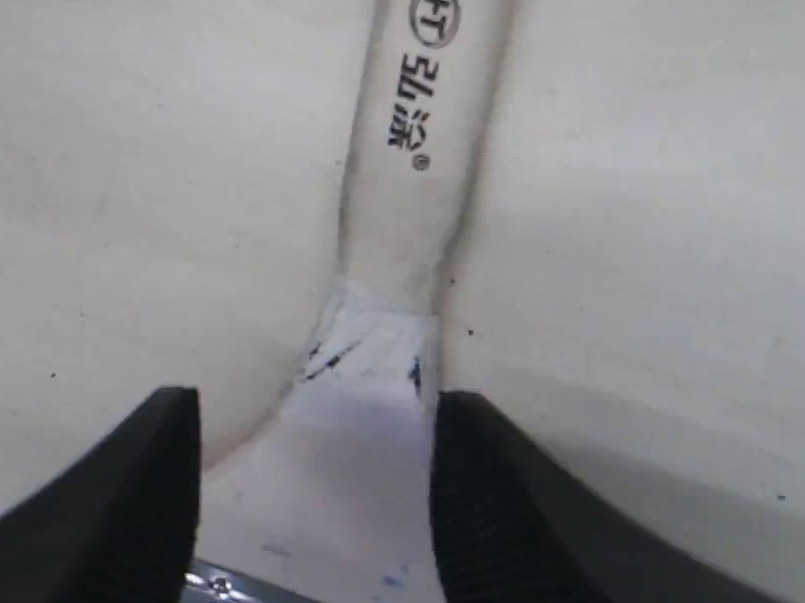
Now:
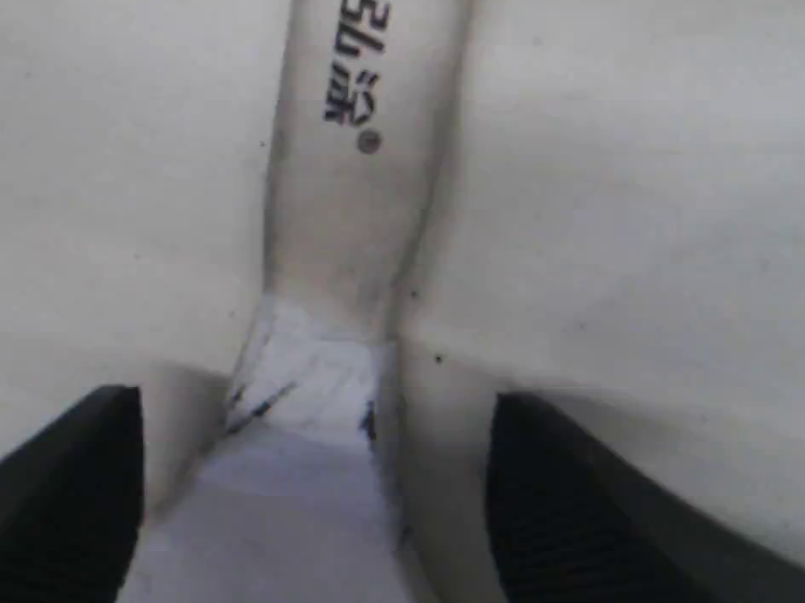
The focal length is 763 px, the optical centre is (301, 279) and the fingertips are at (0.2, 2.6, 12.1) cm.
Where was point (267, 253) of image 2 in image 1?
[340, 242]
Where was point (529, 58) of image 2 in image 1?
[544, 104]
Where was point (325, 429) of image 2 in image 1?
[381, 377]
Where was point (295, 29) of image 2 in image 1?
[367, 80]
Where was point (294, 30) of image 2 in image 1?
[366, 81]
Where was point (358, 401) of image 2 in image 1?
[407, 357]
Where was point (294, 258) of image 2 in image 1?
[361, 247]
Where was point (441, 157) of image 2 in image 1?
[475, 176]
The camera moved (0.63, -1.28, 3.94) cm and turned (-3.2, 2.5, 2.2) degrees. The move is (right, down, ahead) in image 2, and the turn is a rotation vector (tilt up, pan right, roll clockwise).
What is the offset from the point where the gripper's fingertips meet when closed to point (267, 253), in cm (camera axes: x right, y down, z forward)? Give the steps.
Match in image 1: (340, 242)
Lens distortion: small
Corrected for the turn = (340, 242) rotated by (3.2, -2.5, -2.2) degrees = (304, 198)
Disparity in y = 198 - 253 = -55 px
Pixels from centre = 198 - 279 = -81 px
Depth = (focal length * move down - pixels from centre * move ahead) / disparity = (763 * (-1.28) - (-81) * 3.94) / (-55) = (-976.64 - (-319.14)) / (-55) = -657.5 / (-55) = 12.0 cm
Right of the camera = (x - centre x) * depth / focal length = (267 - 301) * 12.0 / 763 = -0.5 cm
Down from the camera = (y - centre y) * depth / focal length = (253 - 279) * 12.0 / 763 = -0.4 cm
Offset = (right, down, depth) - fingertips = (-0.5, -0.4, 12.0) - (0.2, 2.6, 12.1) = (-0.7, -3.0, -0.1) cm
Between the fingers? no
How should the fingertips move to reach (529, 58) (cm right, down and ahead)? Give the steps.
Match in image 1: (544, 104)
Lens distortion: small
Corrected for the turn = (544, 104) rotated by (3.2, -2.5, -2.2) degrees = (503, 52)
Disparity in x = 503 - 529 = -26 px
Pixels from centre = 503 - 301 = 202 px
Depth = (focal length * move right - pixels from centre * move ahead) / disparity = (763 * 0.63 - 202 * 3.94) / (-26) = (480.69 - 795.88) / (-26) = -315.19 / (-26) = 12.1 cm
Right of the camera = (x - centre x) * depth / focal length = (529 - 301) * 12.1 / 763 = 3.6 cm
Down from the camera = (y - centre y) * depth / focal length = (58 - 279) * 12.1 / 763 = -3.5 cm
Offset = (right, down, depth) - fingertips = (3.6, -3.5, 12.1) - (0.2, 2.6, 12.1) = (3.4, -6.1, 0.0) cm
Between the fingers? no
